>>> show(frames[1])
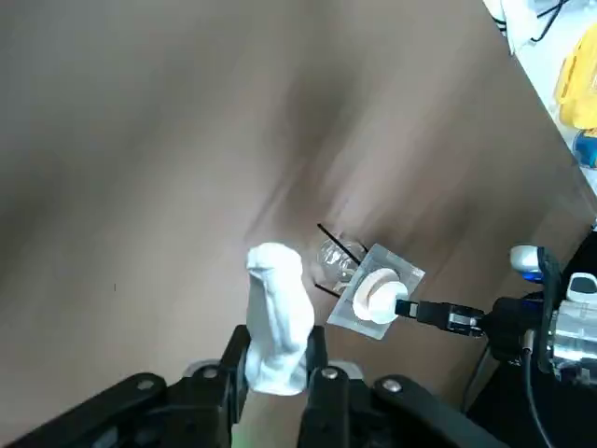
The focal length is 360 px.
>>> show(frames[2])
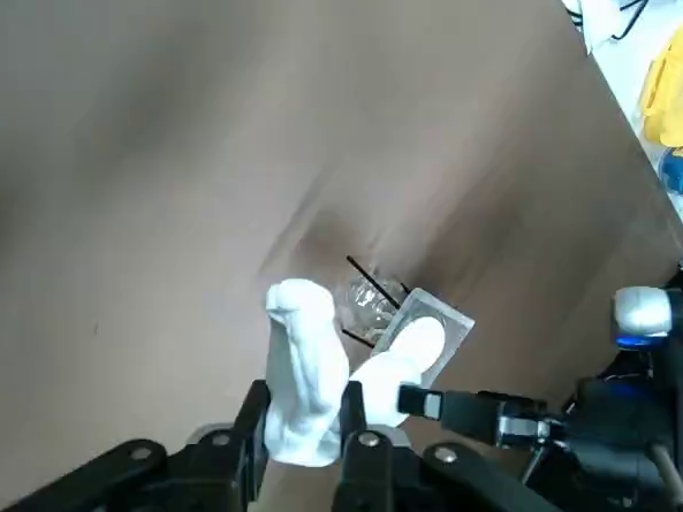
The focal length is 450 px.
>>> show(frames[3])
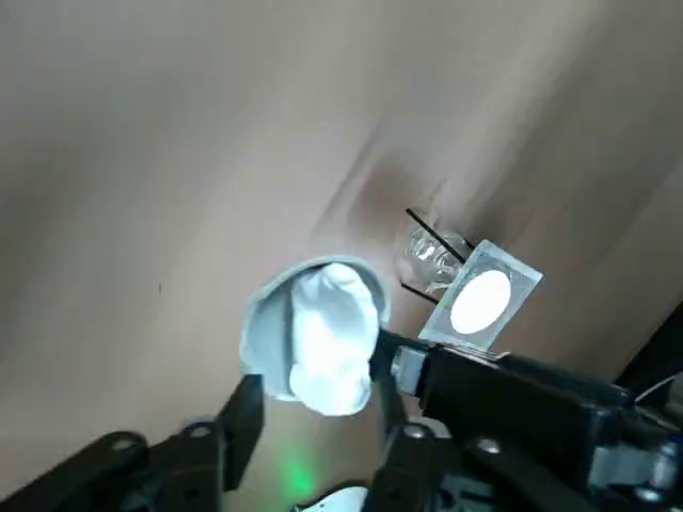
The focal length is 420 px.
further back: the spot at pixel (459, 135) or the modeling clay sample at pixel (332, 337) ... The spot at pixel (459, 135)
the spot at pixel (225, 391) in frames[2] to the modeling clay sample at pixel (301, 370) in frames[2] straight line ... 0.456 metres
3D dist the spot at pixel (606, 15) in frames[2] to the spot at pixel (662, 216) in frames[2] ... 0.476 metres
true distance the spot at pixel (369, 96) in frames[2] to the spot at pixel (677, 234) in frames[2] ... 0.861 metres
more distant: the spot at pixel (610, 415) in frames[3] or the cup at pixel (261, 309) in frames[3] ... The cup at pixel (261, 309) in frames[3]
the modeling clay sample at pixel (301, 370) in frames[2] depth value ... 0.135 metres
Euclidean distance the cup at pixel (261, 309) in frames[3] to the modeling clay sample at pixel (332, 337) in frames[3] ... 0.035 metres
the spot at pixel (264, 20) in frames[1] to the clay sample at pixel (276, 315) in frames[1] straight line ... 0.404 metres
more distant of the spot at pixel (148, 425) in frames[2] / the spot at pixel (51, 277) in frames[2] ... The spot at pixel (148, 425) in frames[2]
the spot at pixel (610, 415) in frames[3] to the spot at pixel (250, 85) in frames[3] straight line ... 0.361 metres
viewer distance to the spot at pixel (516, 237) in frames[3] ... 0.608 metres
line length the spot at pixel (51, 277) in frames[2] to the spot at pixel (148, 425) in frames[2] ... 0.214 metres
